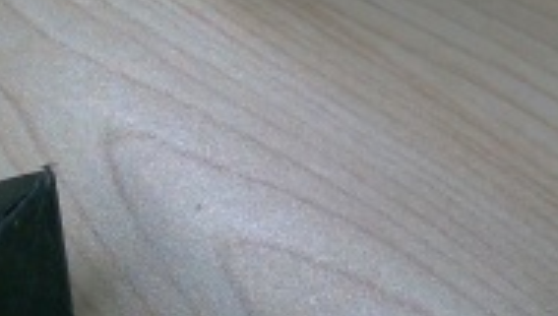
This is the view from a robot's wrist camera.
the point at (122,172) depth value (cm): 10.7
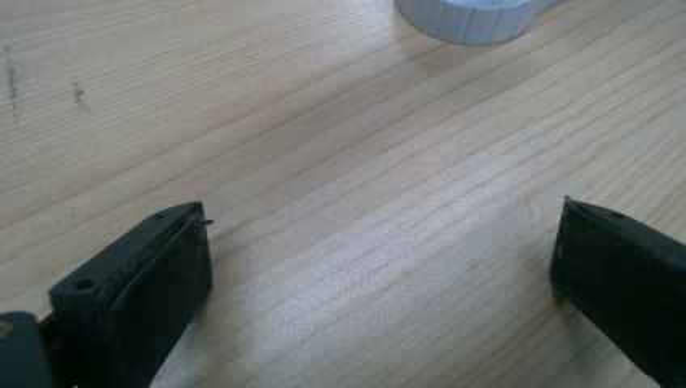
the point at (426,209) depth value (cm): 10.4
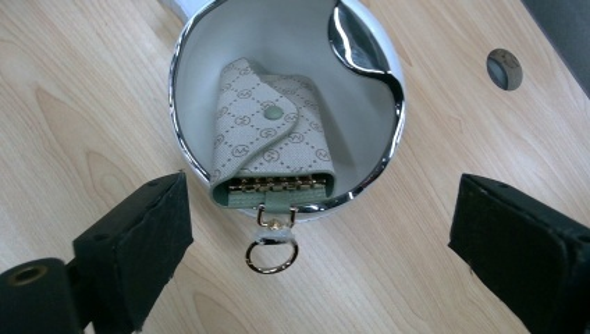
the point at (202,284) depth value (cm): 21.6
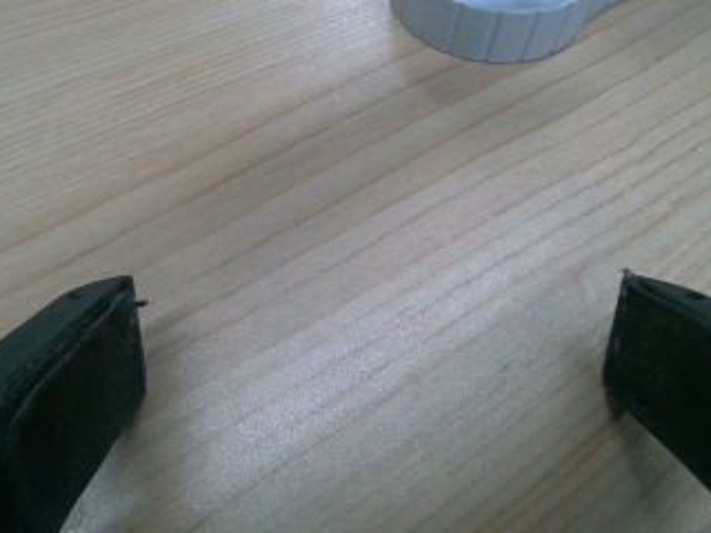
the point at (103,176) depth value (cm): 11.6
